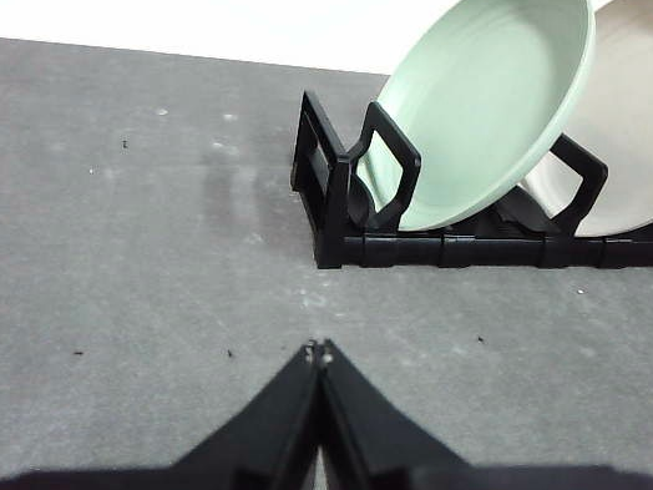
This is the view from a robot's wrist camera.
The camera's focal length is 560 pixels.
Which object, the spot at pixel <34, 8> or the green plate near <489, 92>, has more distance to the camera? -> the spot at pixel <34, 8>
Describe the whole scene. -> A grey, slightly speckled surface fills most of the view, with a bright white area along the top. At the upper right, a black rack holds a pale green plate and a paler, off-white or pinkish plate. The dark tips of a gripper reach in from the bottom edge.
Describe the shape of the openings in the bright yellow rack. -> The rack is black, not yellow, and its upright loops have angular openings.
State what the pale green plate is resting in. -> The pale green plate is resting in a black rack.
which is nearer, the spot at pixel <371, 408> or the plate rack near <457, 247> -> the spot at pixel <371, 408>
